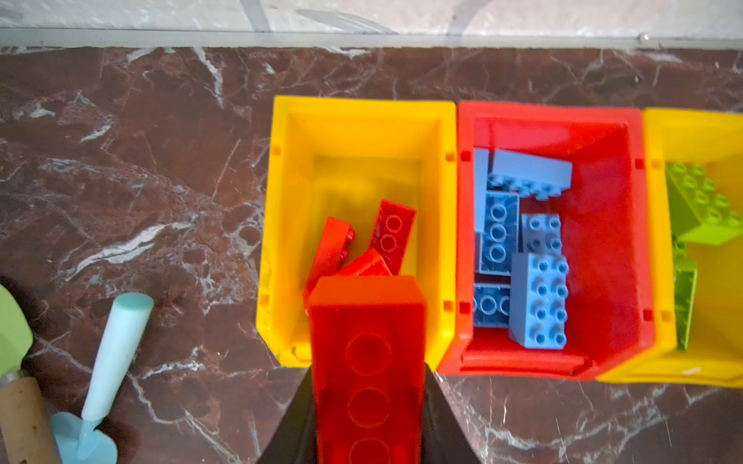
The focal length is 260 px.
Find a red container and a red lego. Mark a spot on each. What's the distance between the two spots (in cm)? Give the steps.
Red container: pixel (594, 137), depth ~ 18.8 cm
Red lego: pixel (367, 313), depth ~ 6.2 cm
Gap in the image plane ~ 18.2 cm
Depth gap = 18.8 - 6.2 = 12.6 cm
Total distance = sqrt(gap in the image plane**2 + depth gap**2) = sqrt(18.2**2 + 12.6**2) = 22.1 cm
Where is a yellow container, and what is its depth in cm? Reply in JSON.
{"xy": [354, 152], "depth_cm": 23.4}
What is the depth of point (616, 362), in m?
0.175
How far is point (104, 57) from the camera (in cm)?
25.7
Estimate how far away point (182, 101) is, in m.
0.253
